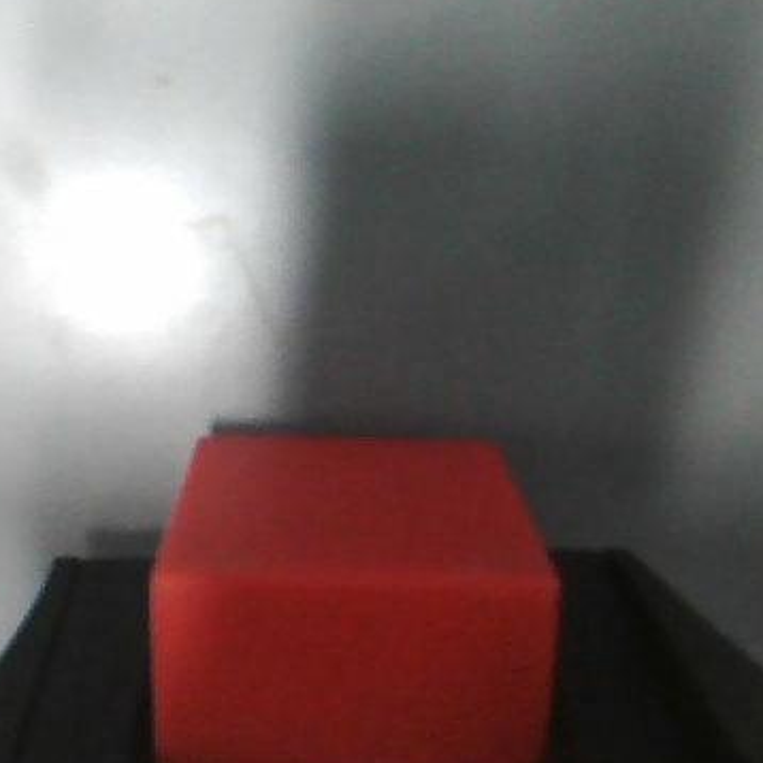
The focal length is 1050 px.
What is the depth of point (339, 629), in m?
0.089
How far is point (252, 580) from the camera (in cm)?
8.7
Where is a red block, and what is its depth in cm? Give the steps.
Pixel: (356, 591)
Edges: (154, 663), (550, 663)
Size in pixels = 550 − 154 = 396 px
Real size ≈ 3.4 cm
Distance = focal length × real size ÷ size in pixels = 1050 × 3.4 ÷ 396 = 9.0 cm
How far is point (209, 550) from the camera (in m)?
0.091
